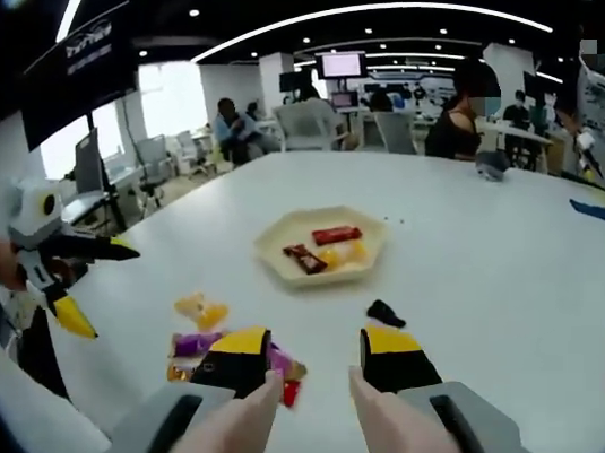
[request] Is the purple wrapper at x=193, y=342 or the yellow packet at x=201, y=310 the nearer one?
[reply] I'd say the purple wrapper.
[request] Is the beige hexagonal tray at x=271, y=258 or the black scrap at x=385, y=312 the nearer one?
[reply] I'd say the black scrap.
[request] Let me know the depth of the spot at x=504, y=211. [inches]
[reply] Depth: 16.3in.
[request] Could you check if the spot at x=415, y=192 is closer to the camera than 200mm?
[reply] no
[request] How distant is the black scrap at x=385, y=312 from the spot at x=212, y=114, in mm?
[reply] Straight line: 6019mm.
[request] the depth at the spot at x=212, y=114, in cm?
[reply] I'd say 506.3cm.
